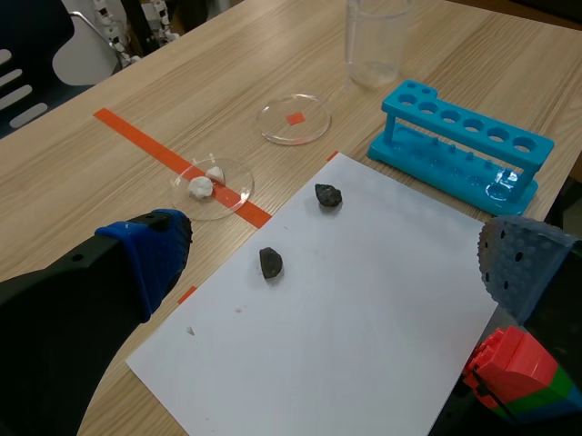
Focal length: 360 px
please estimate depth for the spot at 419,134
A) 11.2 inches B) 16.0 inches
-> B
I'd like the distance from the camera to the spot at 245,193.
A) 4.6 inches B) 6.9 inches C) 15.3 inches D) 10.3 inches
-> C
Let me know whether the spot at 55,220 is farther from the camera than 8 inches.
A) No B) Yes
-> B
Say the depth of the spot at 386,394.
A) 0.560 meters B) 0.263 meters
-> B
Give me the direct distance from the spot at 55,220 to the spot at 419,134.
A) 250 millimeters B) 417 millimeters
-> B
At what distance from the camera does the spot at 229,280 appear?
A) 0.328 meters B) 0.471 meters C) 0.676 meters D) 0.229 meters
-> A
